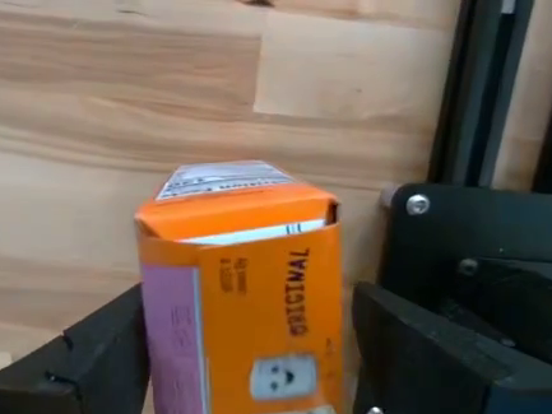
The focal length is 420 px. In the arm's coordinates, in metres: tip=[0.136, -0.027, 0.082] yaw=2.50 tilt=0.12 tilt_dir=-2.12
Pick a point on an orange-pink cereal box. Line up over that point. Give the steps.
Orange-pink cereal box: at (242, 320)
Going straight down, the gripper lands at: (262, 300)
Gap right in the image ≈ -0.006 m
Gap up in the image ≈ 0.009 m, after correcting for the viewing angle (in raw pixels, the point is below the landing spot)
Image right, in the arm's axes = (cos(yaw), sin(yaw)) = (cos(2.50), sin(2.50)) = (-0.801, 0.598)
Image up, in the arm's axes = (-sin(yaw), cos(yaw)) = (-0.598, -0.801)
Move = gap right × image right + gap up × image up = -0.006 × (-0.801, 0.598) + 0.009 × (-0.598, -0.801) = (-0.001, -0.011) m
Goal = tip + move = (0.136, -0.027) + (-0.001, -0.011) = (0.135, -0.038) m
Distance to move = √((-0.001)² + (-0.011)²) = 0.011 m
Lined up before the move (within 0.02 m)? 0.011 < 0.02, so yes
